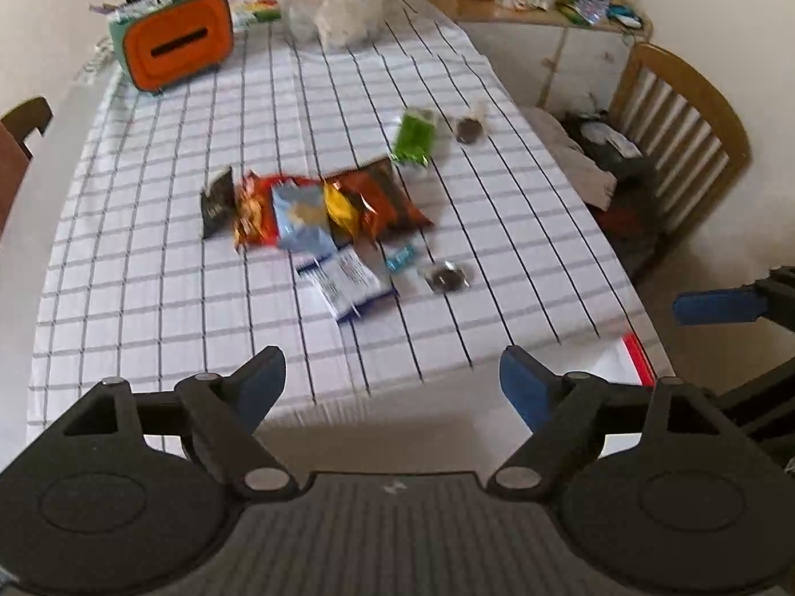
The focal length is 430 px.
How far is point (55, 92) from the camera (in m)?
0.85
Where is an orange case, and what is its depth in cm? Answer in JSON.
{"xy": [176, 42], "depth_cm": 55.3}
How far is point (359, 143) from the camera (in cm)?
54.6
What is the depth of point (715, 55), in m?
0.72
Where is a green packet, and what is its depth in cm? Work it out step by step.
Pixel: (415, 137)
Edges: (397, 133), (434, 140)
Size in pixels = sqrt((434 - 397)^2 + (140 - 133)^2) = 38 px
Real size: about 4.7 cm
Distance from the camera = focal length * real size / size in pixels = 430 * 4.7 / 38 = 53.2 cm
